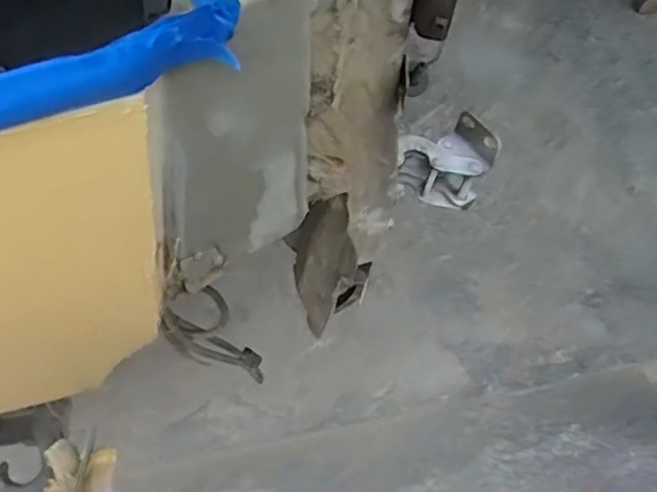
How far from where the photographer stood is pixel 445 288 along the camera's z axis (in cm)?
146.3

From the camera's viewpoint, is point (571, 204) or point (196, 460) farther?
point (571, 204)

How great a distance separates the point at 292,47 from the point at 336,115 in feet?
0.782

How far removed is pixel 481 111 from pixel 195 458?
1098 mm

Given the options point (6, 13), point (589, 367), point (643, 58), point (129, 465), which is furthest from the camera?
point (643, 58)

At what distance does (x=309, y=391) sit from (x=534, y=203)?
0.687 metres

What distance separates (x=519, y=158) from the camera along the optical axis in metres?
1.618

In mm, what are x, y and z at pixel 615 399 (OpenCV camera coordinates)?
(603, 322, 1362)

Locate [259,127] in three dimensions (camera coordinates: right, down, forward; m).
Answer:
(-0.033, -0.058, 0.314)

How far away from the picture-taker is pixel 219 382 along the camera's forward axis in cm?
133.2

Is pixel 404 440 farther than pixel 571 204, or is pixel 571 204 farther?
pixel 571 204

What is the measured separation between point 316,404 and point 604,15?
1.402 metres

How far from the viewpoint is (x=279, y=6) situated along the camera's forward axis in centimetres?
26.5

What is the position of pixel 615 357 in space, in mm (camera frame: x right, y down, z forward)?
(616, 240, 1391)

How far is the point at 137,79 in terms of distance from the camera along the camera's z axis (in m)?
0.248

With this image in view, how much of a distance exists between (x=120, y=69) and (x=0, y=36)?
0.132 feet

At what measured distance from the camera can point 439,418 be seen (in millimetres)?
1337

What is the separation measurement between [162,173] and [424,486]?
1123 millimetres

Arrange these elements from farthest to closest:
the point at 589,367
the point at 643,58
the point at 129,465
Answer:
the point at 643,58, the point at 589,367, the point at 129,465

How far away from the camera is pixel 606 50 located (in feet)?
5.918

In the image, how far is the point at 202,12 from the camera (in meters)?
0.236

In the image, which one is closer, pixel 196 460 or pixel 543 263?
pixel 196 460

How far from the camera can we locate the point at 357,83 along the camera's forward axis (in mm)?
533
